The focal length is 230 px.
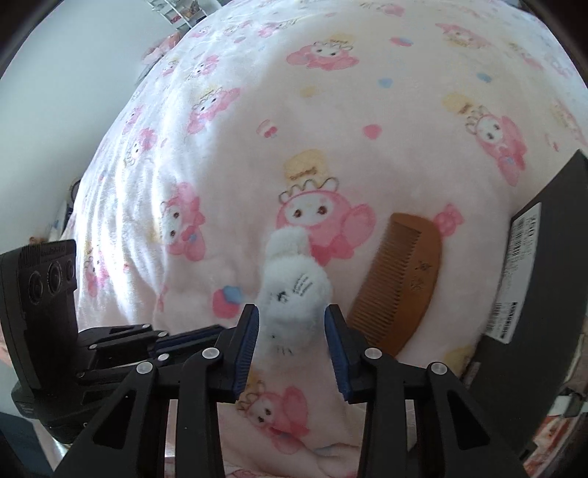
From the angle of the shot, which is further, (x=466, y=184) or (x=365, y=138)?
(x=365, y=138)

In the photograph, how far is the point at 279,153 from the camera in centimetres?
19.2

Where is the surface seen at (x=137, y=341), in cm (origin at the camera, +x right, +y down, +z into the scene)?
(-10.8, 6.3, 12.4)

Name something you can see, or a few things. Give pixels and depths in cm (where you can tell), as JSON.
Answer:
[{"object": "white fluffy plush toy", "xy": [290, 291]}, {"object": "brown wooden comb", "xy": [401, 279], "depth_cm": 14.1}]

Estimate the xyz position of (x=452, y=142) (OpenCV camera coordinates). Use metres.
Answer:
(0.133, -0.090, 0.135)

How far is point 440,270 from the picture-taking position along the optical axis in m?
0.131

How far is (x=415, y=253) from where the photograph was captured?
0.139 metres

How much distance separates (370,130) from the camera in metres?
0.163

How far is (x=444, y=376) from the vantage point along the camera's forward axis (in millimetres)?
59

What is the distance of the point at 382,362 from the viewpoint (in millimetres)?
72

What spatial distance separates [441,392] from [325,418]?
0.118m

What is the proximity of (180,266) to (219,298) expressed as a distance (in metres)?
0.059

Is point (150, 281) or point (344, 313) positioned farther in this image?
point (150, 281)

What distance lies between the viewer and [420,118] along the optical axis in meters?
0.148

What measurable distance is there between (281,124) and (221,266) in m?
0.146

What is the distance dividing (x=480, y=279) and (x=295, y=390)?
160 millimetres

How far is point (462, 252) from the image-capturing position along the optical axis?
12.6 centimetres

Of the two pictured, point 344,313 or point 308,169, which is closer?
point 344,313
